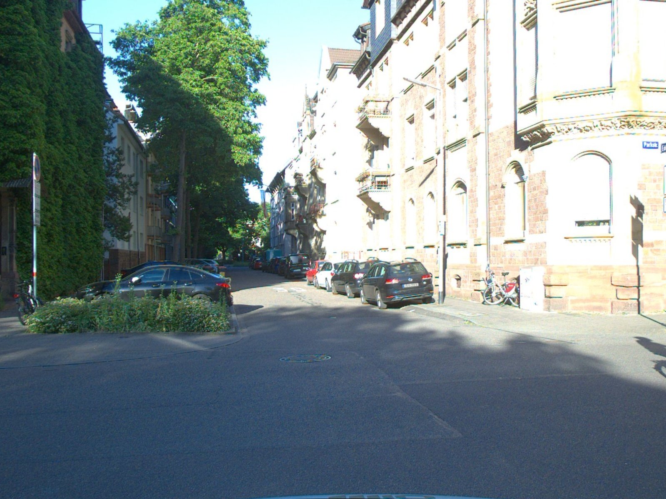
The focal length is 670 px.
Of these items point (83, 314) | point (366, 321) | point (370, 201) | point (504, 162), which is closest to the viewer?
point (83, 314)

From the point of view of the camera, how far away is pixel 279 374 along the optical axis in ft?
27.8

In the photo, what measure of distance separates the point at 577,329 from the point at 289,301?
13.1 meters

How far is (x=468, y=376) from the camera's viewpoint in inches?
315

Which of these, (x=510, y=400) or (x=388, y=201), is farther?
(x=388, y=201)

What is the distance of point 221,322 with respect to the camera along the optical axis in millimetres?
14942

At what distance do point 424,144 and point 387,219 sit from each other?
7438 mm

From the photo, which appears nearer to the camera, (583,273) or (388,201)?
(583,273)

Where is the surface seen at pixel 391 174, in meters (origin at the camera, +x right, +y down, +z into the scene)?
(2.86, -3.53, 33.10)

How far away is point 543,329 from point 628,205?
14.6 ft

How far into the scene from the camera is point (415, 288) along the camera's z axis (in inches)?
827

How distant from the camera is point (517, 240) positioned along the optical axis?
19662 mm

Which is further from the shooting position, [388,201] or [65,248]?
[388,201]

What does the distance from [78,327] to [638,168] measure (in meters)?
13.6

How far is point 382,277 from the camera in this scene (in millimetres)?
21546

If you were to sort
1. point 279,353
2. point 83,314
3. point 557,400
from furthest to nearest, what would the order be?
point 83,314 → point 279,353 → point 557,400

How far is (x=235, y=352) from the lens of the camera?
36.0 ft

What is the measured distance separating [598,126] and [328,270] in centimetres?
1812

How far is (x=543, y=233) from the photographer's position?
1809 cm

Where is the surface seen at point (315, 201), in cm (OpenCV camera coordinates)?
(-158, -421, 6156)

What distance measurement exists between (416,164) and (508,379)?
22512 mm

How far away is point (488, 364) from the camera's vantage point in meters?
8.75

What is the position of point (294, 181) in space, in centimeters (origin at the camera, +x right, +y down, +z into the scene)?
(-439, -744, 7787)
